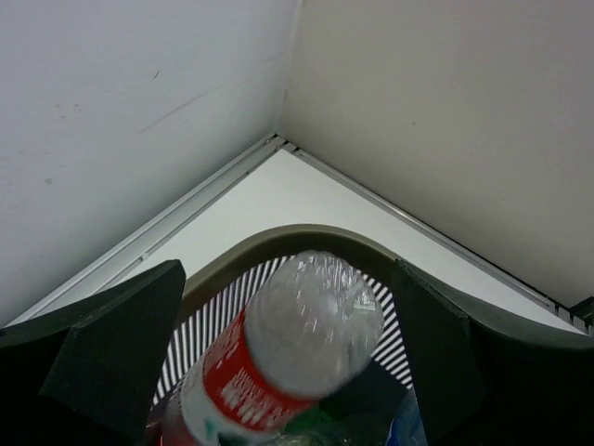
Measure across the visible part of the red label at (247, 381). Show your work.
Actual size ≈ 5.8 cm
Endpoints: (215, 340), (282, 425)
Size in the image = √((282 - 215)² + (425 - 340)²) = 108 px
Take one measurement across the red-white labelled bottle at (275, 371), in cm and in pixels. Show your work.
Actual size ≈ 5.8 cm
Endpoints: (225, 328), (312, 404)
Size in the image = √((312 - 225)² + (404 - 328)²) = 116 px
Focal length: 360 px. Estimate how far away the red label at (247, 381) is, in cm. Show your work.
Depth = focal length × actual size / size in the image = 360 × 5.8 / 108 = 19.3 cm
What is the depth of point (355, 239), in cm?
24.2
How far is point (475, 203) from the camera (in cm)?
72.1
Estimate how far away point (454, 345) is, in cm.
8.8
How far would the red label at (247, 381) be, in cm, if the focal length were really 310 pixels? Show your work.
Depth = focal length × actual size / size in the image = 310 × 5.8 / 108 = 16.6 cm
